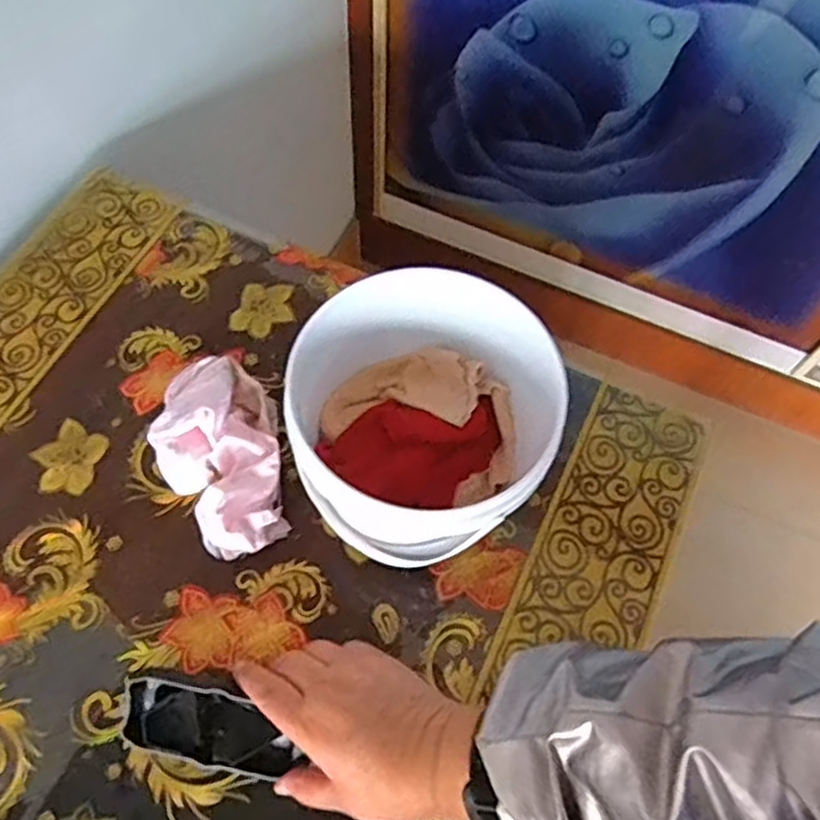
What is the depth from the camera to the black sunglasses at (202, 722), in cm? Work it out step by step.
Edges: (124, 717), (303, 755)
Real size parallel to the image plane: about 11.3 cm
Apparent size = sqrt((303 - 124)^2 + (755 - 717)^2) = 183 px
Focal length: about 720 px
Distance = focal length * real size / apparent size = 720 * 11.3 / 183 = 44.5 cm
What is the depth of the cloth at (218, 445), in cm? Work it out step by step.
Edges: (183, 369), (271, 545)
Real size parallel to the image plane: about 14.4 cm
Apparent size = sqrt((271 - 183)^2 + (545 - 369)^2) = 197 px
Distance = focal length * real size / apparent size = 720 * 14.4 / 197 = 52.6 cm
